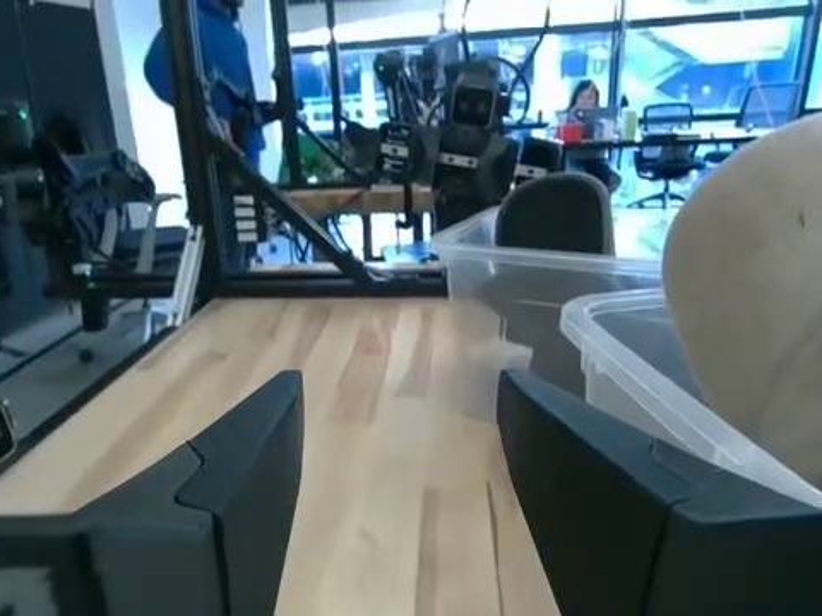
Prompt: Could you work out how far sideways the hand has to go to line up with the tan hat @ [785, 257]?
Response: For the tan hat @ [785, 257]: 16.3 cm to the right.

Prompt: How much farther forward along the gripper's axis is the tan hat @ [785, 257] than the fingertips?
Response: Roughly 12.3 cm.

